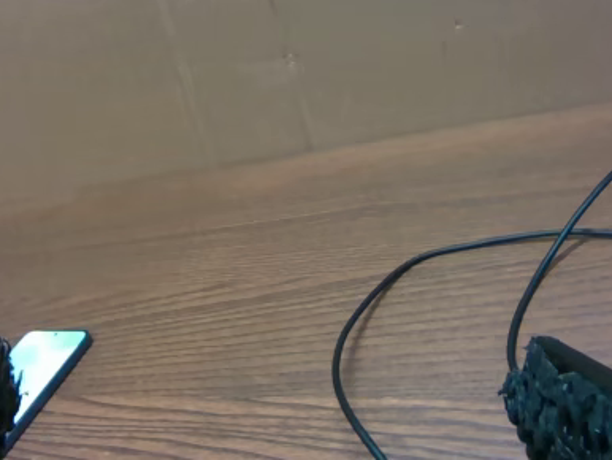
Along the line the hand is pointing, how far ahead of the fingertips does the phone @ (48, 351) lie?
Around 25.3 cm.
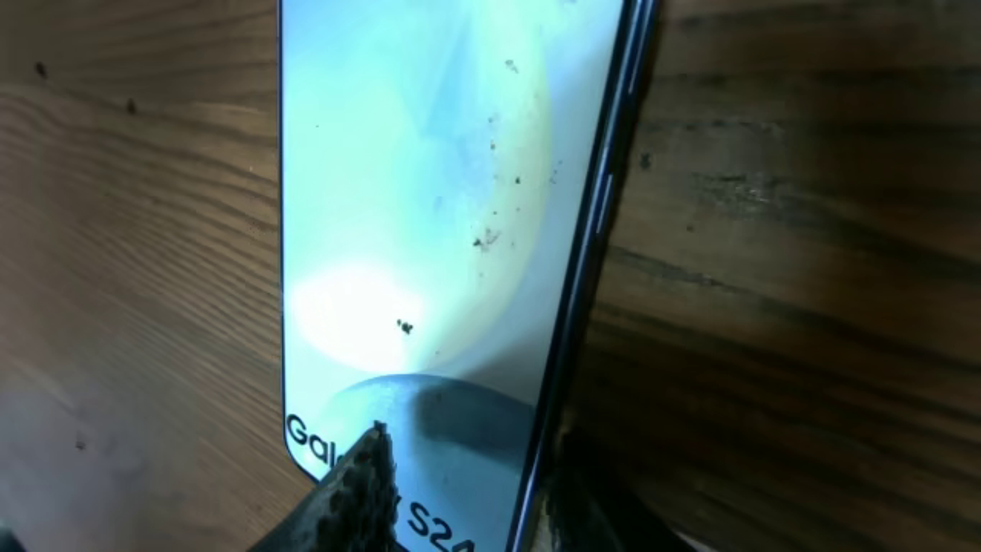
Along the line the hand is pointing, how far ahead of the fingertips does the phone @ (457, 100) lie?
Around 1.4 cm.
